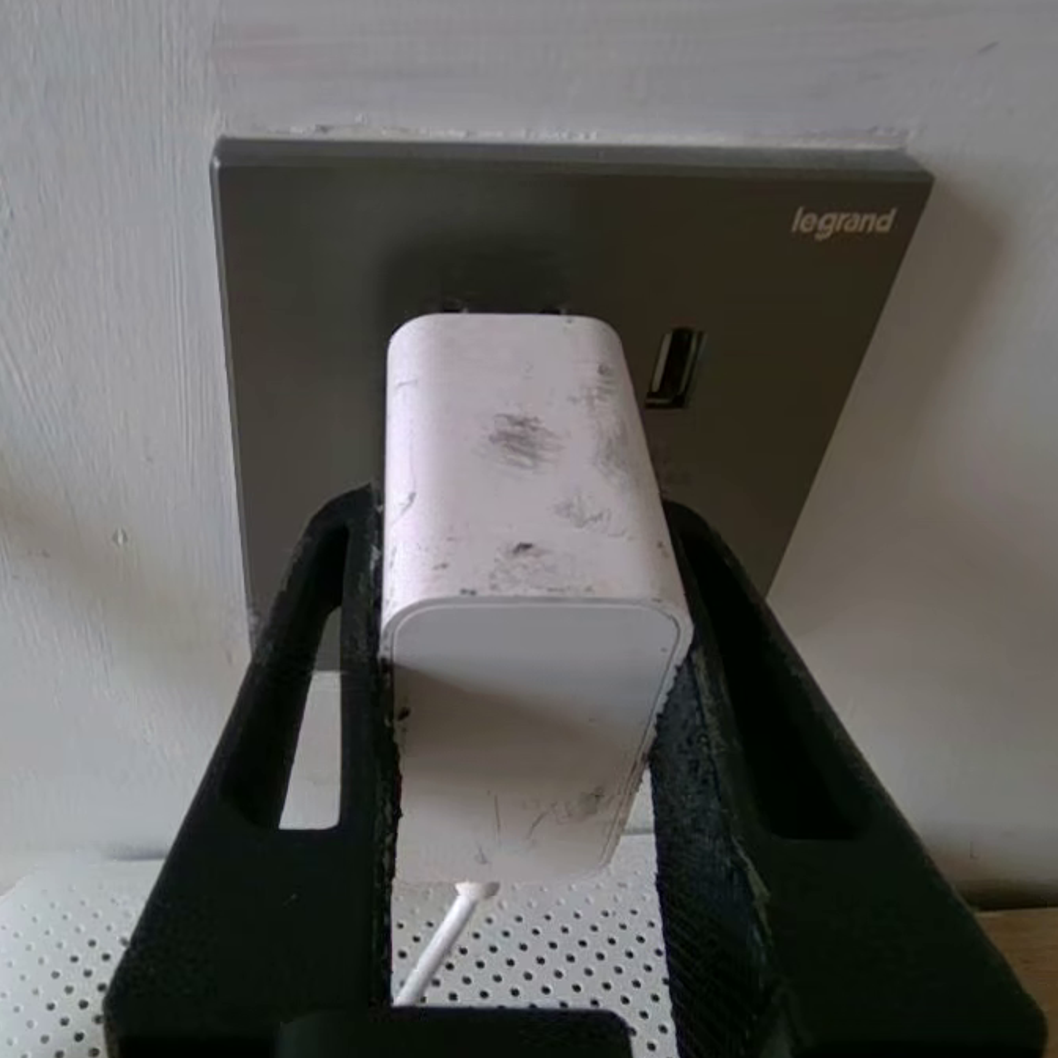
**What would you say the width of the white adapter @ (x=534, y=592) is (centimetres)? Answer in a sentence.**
To fit around the white adapter @ (x=534, y=592), the fingers should spread 2.8 cm.

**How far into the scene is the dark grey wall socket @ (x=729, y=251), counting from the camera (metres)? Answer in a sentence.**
The distance between the lens and the dark grey wall socket @ (x=729, y=251) is 0.128 m.

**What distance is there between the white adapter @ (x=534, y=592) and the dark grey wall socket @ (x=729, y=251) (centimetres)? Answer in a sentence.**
The white adapter @ (x=534, y=592) and the dark grey wall socket @ (x=729, y=251) sit about 6.2 cm from each other.

